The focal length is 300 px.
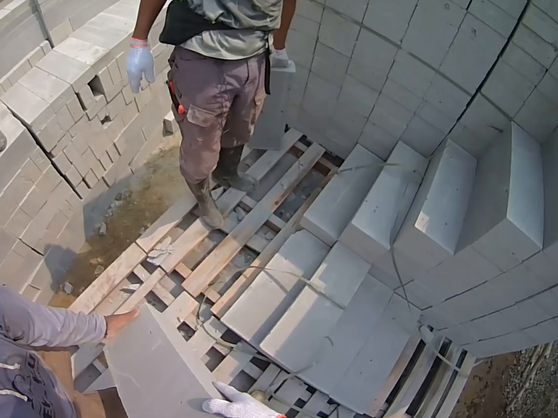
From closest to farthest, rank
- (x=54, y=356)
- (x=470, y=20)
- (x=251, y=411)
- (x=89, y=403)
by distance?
1. (x=251, y=411)
2. (x=89, y=403)
3. (x=54, y=356)
4. (x=470, y=20)

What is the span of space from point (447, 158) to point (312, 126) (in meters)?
0.913

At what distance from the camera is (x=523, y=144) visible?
37.69 inches

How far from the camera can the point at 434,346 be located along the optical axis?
1.368 m

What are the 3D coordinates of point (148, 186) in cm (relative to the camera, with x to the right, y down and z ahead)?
(-135.6, -21.9, 293.0)

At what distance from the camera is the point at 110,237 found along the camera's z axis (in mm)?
2603

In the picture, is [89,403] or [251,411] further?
[89,403]

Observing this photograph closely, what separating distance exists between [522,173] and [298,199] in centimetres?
125.8

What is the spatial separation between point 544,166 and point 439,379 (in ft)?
3.960

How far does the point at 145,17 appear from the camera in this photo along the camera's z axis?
71.9 centimetres

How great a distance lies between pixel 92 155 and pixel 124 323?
2070mm

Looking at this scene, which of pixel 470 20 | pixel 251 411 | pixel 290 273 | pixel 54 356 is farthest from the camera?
pixel 290 273

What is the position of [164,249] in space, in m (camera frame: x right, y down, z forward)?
(-0.579, 0.218, 1.459)

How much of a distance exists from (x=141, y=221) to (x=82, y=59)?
157.7 centimetres

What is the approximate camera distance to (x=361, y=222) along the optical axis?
1238 millimetres

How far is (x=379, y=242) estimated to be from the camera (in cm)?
120.6

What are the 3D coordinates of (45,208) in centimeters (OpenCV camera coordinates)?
(-184.9, 4.6, 187.3)

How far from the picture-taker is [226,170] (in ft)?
5.282

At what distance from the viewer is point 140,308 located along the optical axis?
71.8 cm

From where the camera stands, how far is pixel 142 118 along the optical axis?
263.3 cm

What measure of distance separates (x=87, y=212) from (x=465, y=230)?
290.4 cm

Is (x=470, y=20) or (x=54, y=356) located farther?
(x=470, y=20)
